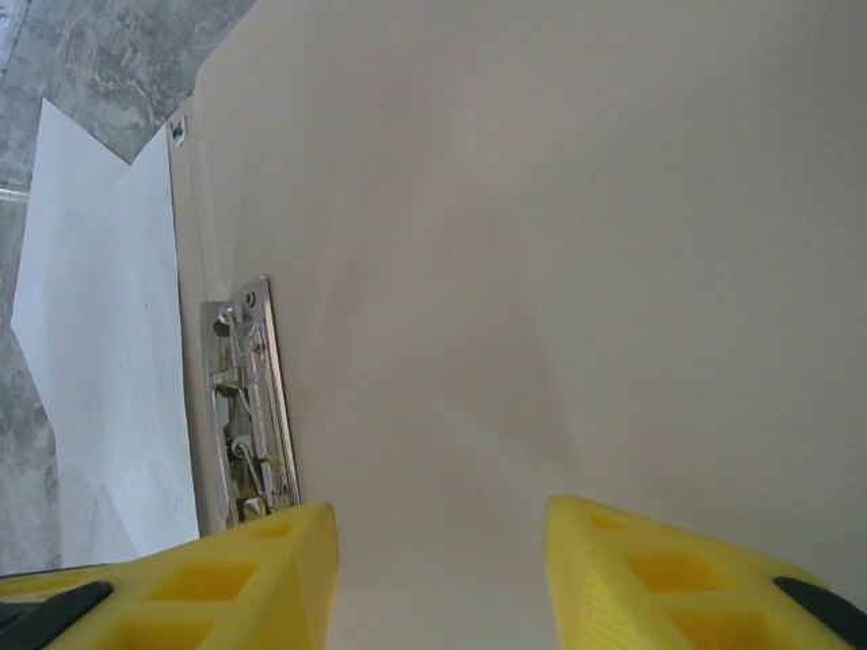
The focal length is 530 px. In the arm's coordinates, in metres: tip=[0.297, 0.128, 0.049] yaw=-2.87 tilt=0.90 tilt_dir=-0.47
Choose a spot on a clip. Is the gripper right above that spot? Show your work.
Clip: at (247, 406)
Spot straight below the gripper: (539, 495)
Offset right in the image ≈ -0.117 m
Offset up in the image ≈ 0.018 m
Image right, in the arm's axes = (cos(yaw), sin(yaw)) = (cos(-2.87), sin(-2.87)) = (-0.963, -0.268)
Image up, in the arm's axes = (-sin(yaw), cos(yaw)) = (0.268, -0.963)
Move = offset right × image right + offset up × image up = -0.117 × (-0.963, -0.268) + 0.018 × (0.268, -0.963) = (0.117, 0.014) m
New position = tip + move = (0.297, 0.128) + (0.117, 0.014) = (0.414, 0.142) m
Distance to move = √(0.117² + 0.014²) = 0.118 m
Lined up (within 0.02 m)? 0.118 ≥ 0.02, so no
